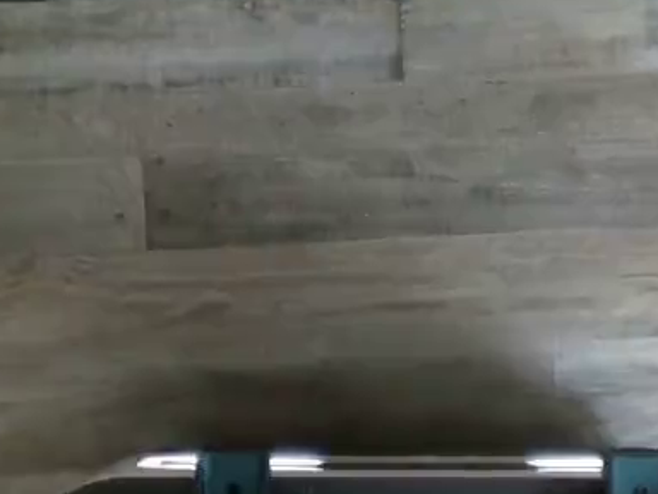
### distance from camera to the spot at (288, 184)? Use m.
around 0.949 m

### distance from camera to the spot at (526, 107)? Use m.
around 0.946 m

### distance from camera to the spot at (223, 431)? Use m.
around 0.942 m

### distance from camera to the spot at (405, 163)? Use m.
around 0.947 m

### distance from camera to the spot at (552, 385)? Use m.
around 0.932 m

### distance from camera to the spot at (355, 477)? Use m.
around 0.609 m

